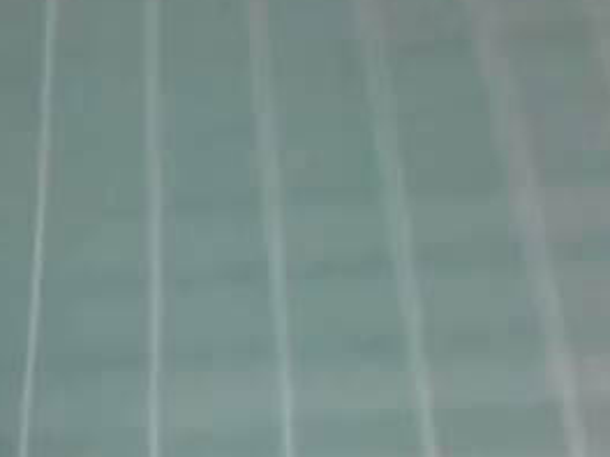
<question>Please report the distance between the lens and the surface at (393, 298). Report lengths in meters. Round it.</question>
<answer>The depth is 0.52 m.</answer>
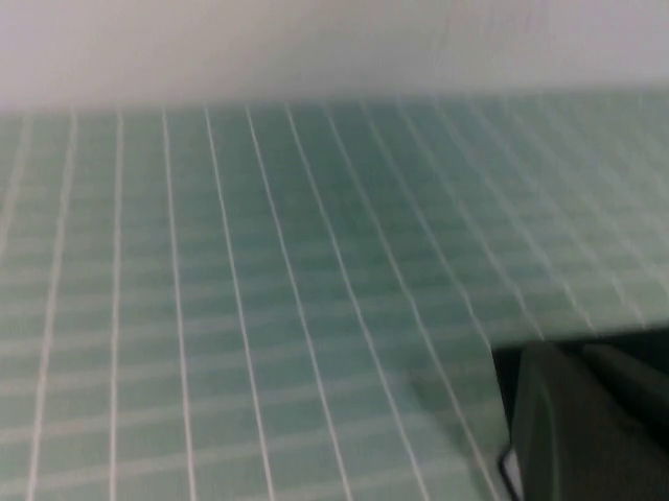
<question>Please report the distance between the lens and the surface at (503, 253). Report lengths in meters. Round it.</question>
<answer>The depth is 0.60 m.</answer>
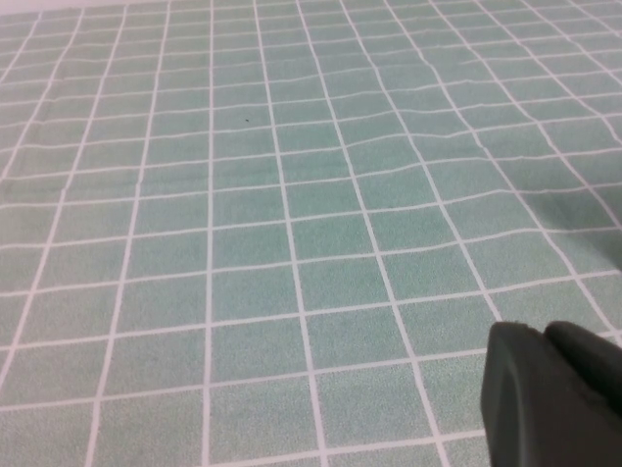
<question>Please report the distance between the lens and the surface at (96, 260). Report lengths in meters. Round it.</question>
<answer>The depth is 0.34 m.</answer>
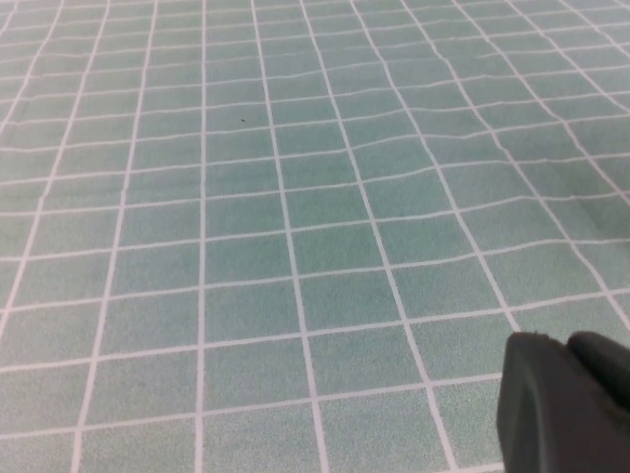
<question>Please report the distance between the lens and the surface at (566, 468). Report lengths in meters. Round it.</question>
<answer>The depth is 0.07 m.</answer>
